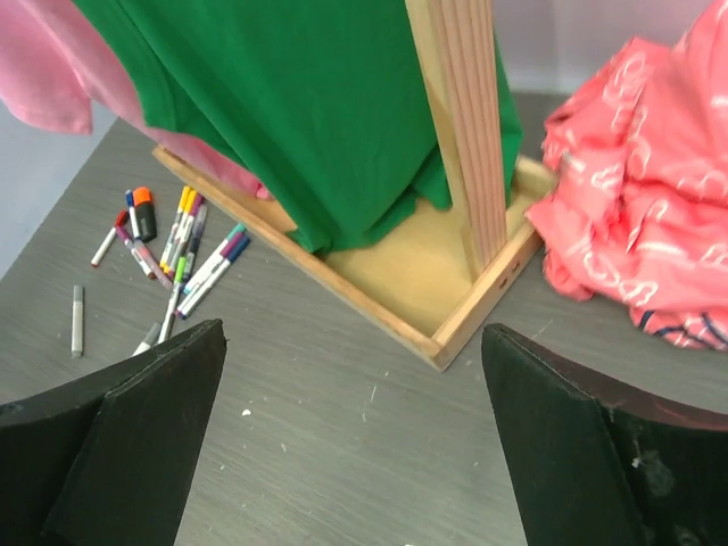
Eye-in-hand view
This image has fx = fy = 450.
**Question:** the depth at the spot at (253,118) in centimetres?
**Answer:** In camera coordinates, the spot at (253,118) has a depth of 34.8 centimeters.

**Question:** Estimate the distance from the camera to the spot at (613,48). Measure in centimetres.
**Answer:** Looking through the camera, the spot at (613,48) is about 51.5 centimeters away.

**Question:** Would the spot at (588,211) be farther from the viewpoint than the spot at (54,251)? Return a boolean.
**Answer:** false

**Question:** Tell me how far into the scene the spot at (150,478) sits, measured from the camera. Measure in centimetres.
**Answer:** The distance between the lens and the spot at (150,478) is 9.8 centimeters.

